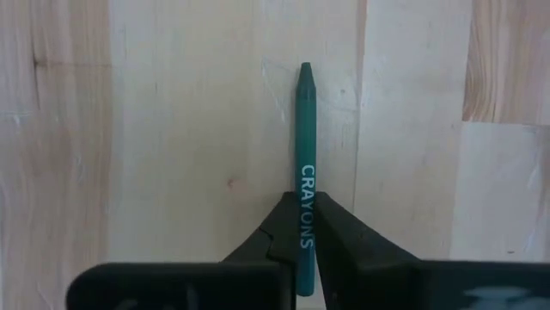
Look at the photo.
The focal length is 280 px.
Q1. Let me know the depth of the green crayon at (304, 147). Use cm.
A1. 9.4

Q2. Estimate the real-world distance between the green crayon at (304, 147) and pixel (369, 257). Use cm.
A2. 4.3

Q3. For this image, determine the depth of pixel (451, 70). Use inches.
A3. 3.8

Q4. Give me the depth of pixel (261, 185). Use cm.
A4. 9.6

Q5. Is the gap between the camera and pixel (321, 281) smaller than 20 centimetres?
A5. yep

